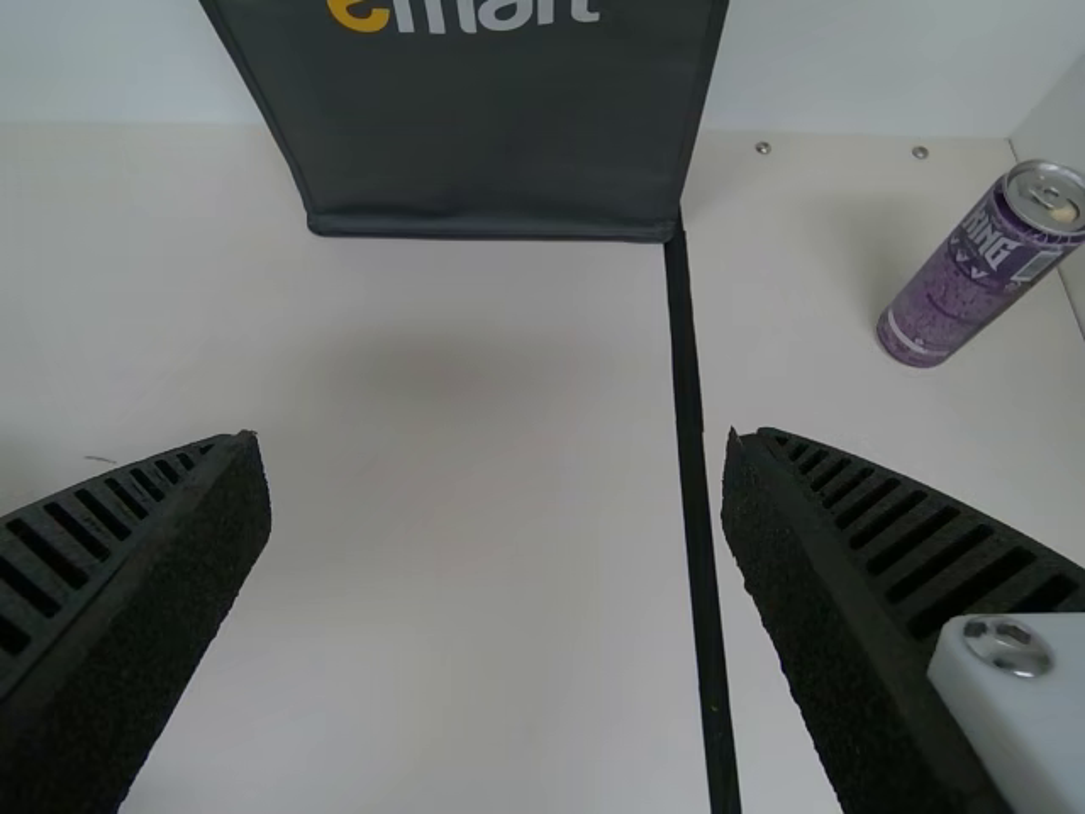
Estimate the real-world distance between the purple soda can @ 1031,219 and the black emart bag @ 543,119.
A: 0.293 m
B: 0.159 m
A: 0.293 m

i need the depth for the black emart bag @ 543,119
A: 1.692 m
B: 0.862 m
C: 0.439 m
C: 0.439 m

